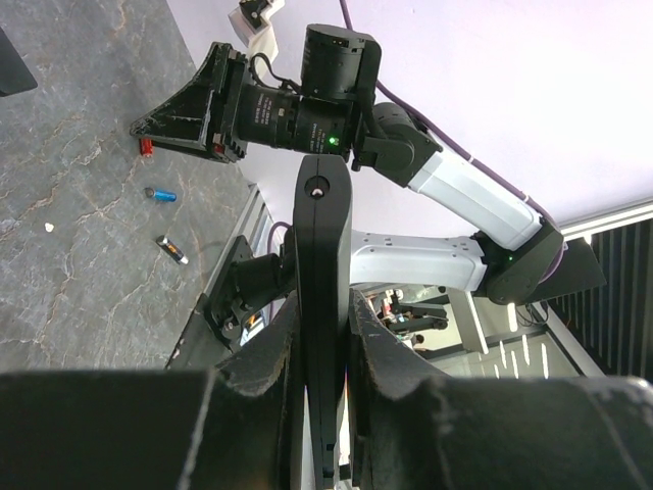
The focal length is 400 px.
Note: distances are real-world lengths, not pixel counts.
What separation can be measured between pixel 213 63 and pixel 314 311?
34.9 centimetres

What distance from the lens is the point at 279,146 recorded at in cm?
40.7

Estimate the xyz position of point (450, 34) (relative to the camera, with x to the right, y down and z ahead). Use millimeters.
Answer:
(199, -358, 672)

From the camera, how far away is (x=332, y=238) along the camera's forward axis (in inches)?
3.35

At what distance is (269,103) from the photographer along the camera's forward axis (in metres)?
0.386

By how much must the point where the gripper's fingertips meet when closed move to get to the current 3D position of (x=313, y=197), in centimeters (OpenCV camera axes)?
(-0.2, -3.0, -5.9)

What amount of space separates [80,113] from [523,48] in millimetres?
687

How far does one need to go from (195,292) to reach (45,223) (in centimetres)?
19.1

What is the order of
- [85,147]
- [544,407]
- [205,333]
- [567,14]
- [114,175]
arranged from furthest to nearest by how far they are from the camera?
[567,14], [205,333], [114,175], [85,147], [544,407]

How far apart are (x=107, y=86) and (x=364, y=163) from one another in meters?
0.262

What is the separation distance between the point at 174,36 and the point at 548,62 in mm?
626

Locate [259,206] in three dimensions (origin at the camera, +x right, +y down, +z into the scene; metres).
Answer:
(-0.142, -0.076, 0.777)

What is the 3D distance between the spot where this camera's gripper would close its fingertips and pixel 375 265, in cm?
35.8

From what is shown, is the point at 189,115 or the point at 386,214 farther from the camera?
the point at 386,214

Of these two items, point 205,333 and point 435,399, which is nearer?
point 435,399

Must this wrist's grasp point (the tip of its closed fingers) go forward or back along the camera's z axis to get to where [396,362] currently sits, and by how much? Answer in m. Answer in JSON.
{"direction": "back", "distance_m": 0.067}

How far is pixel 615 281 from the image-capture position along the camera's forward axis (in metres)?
3.112

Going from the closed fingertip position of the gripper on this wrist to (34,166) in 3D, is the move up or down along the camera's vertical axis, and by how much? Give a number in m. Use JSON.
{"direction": "up", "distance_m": 0.074}

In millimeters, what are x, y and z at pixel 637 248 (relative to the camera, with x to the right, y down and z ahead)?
(2153, 19, 2799)

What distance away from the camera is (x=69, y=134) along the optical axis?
0.315 metres

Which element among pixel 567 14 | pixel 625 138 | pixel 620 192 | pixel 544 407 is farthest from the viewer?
pixel 620 192

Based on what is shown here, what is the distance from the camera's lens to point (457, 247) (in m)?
0.520

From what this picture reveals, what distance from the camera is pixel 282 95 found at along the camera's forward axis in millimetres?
389

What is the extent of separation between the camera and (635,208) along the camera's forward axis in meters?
0.823

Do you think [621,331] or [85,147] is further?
[621,331]

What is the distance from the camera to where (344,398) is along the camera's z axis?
129 mm

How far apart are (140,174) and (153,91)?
14.0 cm
